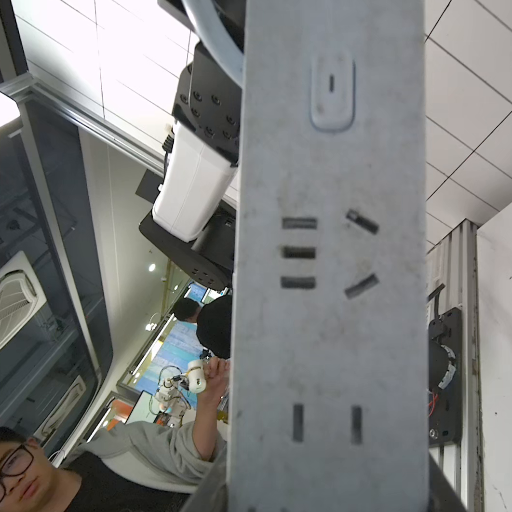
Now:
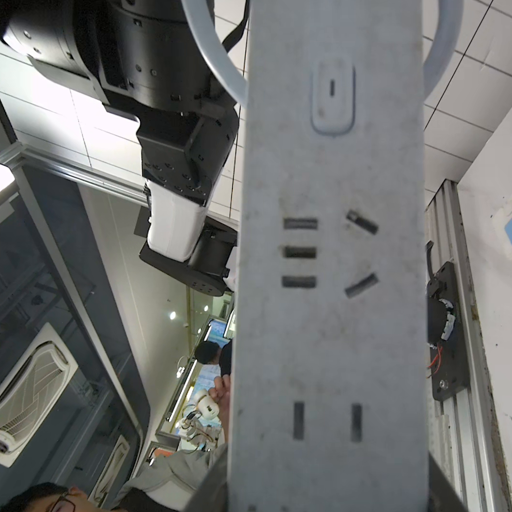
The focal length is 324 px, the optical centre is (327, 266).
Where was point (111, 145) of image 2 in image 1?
[130, 103]
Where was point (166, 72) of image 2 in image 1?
hidden
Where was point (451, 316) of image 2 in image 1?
[451, 367]
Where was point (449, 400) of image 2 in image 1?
[436, 450]
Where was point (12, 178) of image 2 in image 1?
[17, 113]
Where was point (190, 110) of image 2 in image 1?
hidden
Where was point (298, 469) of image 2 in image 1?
moved
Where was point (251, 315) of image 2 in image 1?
moved
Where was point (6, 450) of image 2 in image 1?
out of view
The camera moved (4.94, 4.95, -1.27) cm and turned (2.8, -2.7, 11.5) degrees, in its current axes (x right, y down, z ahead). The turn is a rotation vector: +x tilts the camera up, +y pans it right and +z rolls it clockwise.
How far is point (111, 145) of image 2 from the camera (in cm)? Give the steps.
Match in image 1: (130, 103)
Lens distortion: small, but non-square pixels can throw off triangulation
Estimated depth ≈ 70.8 cm
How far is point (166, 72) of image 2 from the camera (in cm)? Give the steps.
Match in image 1: hidden, so can't triangulate
Estimated depth ≈ 19.7 cm
